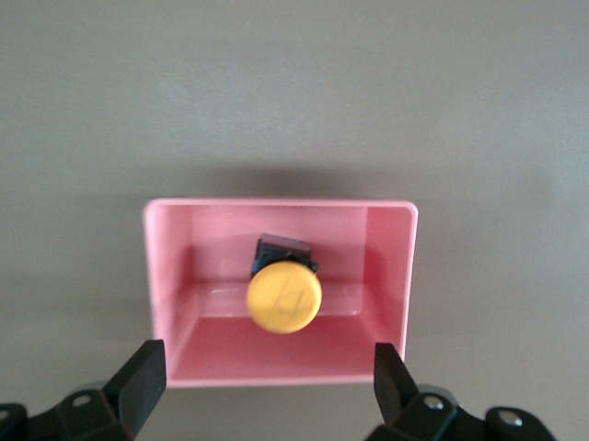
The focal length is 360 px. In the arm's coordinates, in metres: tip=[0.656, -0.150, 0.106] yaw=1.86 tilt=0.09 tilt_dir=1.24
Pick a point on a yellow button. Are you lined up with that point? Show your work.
Yellow button: at (285, 297)
Spot straight below the gripper: (272, 329)
Error right in the image ≈ 0.007 m
Error up in the image ≈ 0.018 m
Image right, in the arm's axes = (cos(yaw), sin(yaw)) = (cos(1.86), sin(1.86)) = (-0.285, 0.958)
Image up, in the arm's axes = (-sin(yaw), cos(yaw)) = (-0.958, -0.285)
Move = error right × image right + error up × image up = 0.007 × (-0.285, 0.958) + 0.018 × (-0.958, -0.285) = (-0.019, 0.002) m
Goal = tip + move = (0.656, -0.150) + (-0.019, 0.002) = (0.637, -0.148) m
Length of the move = √((-0.019)² + 0.002²) = 0.019 m
Lined up (within 0.02 m)? 0.019 < 0.02, so yes
